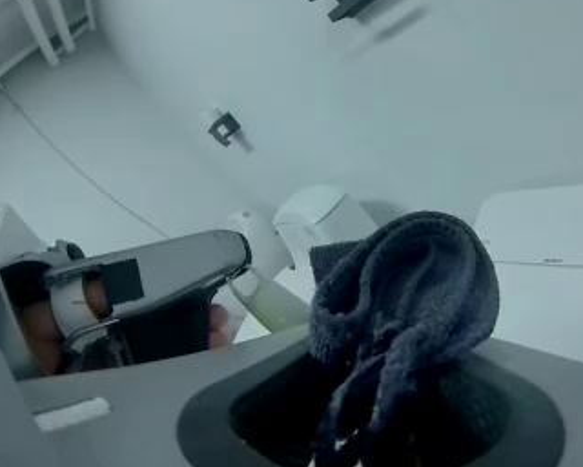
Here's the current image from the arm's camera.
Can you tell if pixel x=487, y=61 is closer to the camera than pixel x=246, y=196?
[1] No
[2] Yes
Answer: 2
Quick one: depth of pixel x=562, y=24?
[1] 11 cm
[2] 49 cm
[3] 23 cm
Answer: 3
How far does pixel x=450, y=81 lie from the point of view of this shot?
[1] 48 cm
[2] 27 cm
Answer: 1
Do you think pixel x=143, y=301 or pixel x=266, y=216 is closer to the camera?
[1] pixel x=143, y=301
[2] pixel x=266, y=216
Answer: 1
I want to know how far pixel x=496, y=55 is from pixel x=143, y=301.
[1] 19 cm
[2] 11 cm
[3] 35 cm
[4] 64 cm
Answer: 4
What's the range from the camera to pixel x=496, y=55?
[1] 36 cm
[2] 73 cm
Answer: 1
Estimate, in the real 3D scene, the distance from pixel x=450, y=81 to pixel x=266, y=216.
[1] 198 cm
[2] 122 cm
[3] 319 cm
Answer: 1
